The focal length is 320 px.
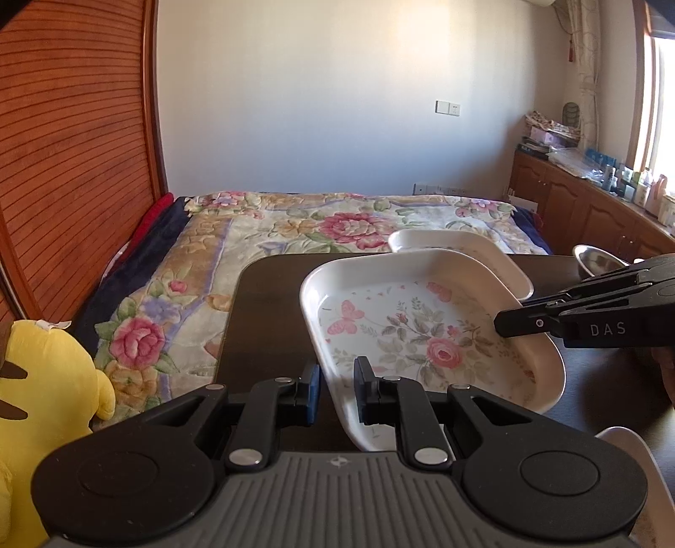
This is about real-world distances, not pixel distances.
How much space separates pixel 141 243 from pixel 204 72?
1.369m

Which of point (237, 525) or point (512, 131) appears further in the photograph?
point (512, 131)

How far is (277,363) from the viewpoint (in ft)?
0.749

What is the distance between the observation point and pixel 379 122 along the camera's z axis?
169.9cm

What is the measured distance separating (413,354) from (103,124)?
2.869 feet

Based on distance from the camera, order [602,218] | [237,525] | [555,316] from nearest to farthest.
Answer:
1. [237,525]
2. [555,316]
3. [602,218]

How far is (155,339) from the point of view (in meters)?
0.510

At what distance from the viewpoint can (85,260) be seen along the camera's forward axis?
551 millimetres

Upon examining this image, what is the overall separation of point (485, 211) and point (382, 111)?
0.953m

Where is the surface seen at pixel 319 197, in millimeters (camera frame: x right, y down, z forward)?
(-85, -386, 1227)

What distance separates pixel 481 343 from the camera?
182 millimetres

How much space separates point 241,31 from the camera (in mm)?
1275

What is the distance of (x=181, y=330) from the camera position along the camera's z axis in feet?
1.816

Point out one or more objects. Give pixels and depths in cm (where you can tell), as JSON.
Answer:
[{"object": "yellow plush toy", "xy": [42, 379]}, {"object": "flowered cover", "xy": [295, 227], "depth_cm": 99.8}, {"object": "dark table", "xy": [270, 304], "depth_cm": 28.3}, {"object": "metal bowl", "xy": [595, 257], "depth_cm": 32.7}]

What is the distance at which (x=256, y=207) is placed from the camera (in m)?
1.115

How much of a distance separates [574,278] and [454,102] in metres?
1.795

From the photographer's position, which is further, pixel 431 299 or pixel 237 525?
pixel 431 299

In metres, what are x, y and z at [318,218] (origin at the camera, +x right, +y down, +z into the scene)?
(-0.079, -0.256, 1.072)
